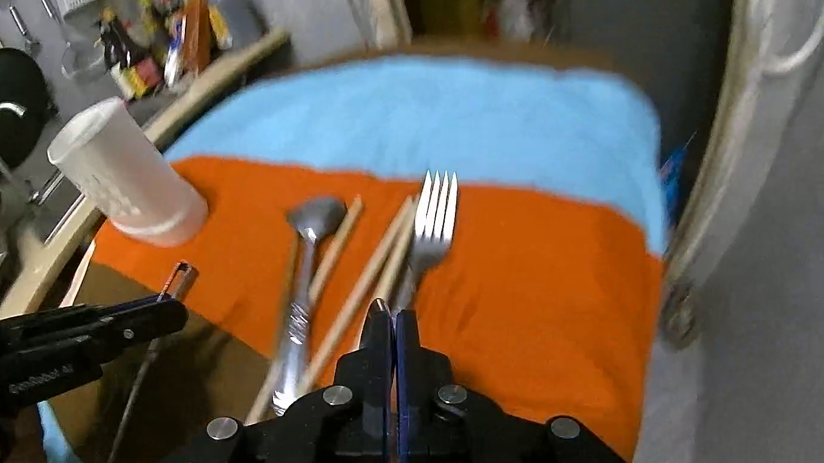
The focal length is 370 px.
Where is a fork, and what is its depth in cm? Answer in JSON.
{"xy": [440, 194], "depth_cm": 24.0}
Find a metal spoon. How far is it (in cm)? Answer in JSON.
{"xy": [317, 218], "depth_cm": 24.5}
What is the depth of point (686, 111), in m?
0.799
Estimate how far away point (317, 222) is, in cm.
24.2
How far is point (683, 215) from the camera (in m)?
0.736
